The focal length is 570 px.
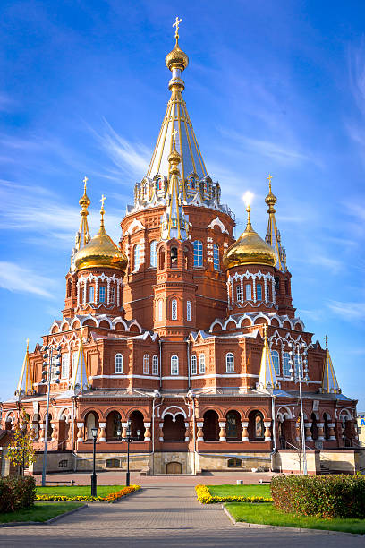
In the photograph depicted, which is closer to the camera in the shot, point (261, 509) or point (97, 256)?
point (261, 509)

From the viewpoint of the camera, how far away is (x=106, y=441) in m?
32.9

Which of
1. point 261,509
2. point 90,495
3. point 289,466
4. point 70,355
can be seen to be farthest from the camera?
point 70,355

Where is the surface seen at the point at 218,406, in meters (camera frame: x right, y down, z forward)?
(2.15, 7.87, 33.53)

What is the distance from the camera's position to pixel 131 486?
70.8ft

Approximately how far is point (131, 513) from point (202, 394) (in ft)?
61.8

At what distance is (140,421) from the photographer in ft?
118

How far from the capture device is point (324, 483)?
13.3 metres

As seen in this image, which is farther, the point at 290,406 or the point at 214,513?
the point at 290,406

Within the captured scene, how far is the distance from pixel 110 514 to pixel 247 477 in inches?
599

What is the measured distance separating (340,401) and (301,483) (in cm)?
2749

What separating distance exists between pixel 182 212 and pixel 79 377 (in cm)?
1347

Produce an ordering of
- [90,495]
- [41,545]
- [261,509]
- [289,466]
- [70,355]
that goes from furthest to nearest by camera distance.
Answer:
[70,355] → [289,466] → [90,495] → [261,509] → [41,545]

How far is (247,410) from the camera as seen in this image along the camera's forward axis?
110 ft

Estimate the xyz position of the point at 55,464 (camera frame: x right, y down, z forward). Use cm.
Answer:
(-691, 1031, 3069)

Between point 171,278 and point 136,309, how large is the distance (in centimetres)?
641

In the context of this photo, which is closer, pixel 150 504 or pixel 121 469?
pixel 150 504

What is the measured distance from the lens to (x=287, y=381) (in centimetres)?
3747

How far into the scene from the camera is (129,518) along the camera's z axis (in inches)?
548

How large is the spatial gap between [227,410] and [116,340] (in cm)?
824

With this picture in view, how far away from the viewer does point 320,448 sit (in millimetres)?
36750

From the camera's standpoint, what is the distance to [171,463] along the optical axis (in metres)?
33.0

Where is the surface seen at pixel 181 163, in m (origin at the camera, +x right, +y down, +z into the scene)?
(-0.11, -8.76, 44.88)
